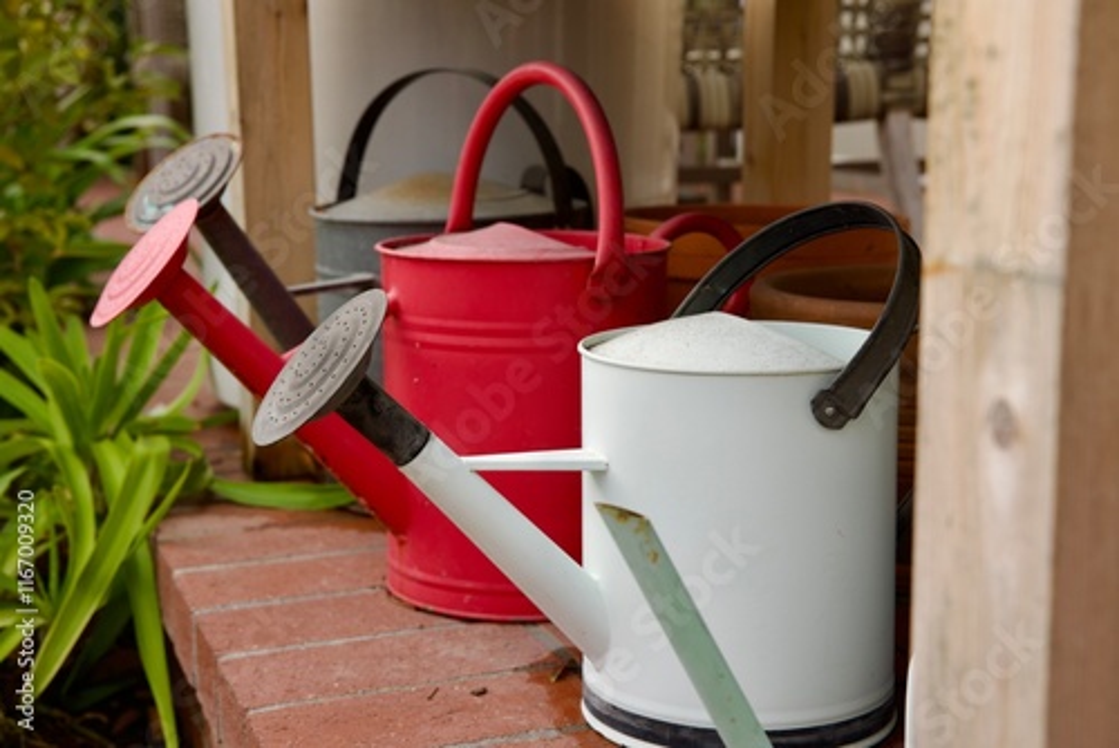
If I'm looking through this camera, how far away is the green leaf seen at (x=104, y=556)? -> Approximately 1.87 metres
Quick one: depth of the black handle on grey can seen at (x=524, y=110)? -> Approximately 1.90 metres
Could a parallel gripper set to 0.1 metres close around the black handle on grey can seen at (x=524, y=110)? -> No
